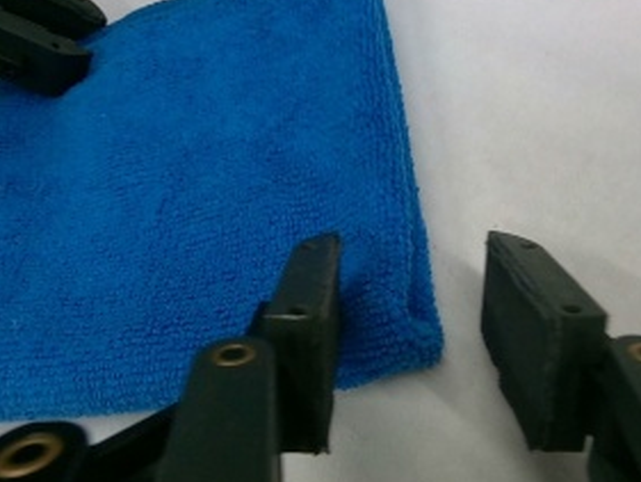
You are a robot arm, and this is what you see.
distance the spot at (33,21) to the spot at (149,314) (mm) ... 148
the spot at (528,398) camera distance (mm) ... 72
front-most of the spot at (158,343), the spot at (537,444) ... spot at (537,444)
range to the spot at (149,314) (mm) ... 133
farthest of the spot at (429,476) and the spot at (587,400) ... spot at (429,476)
the spot at (33,21) depth value (mm) ... 209
